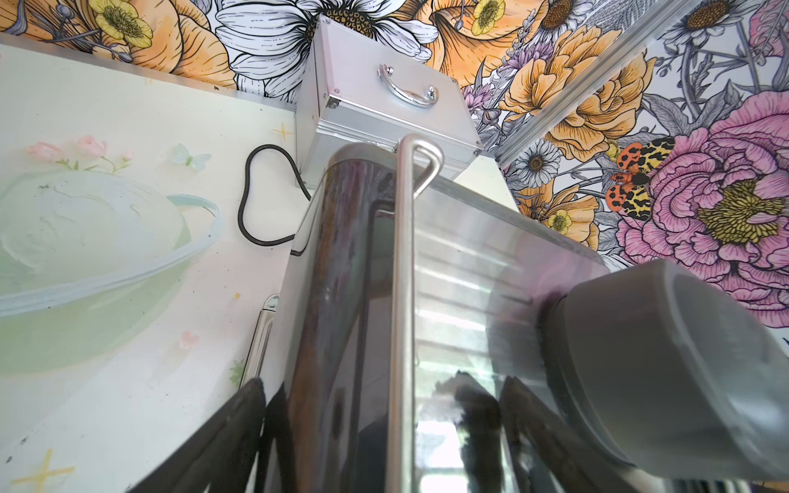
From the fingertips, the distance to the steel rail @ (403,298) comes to 37 mm.
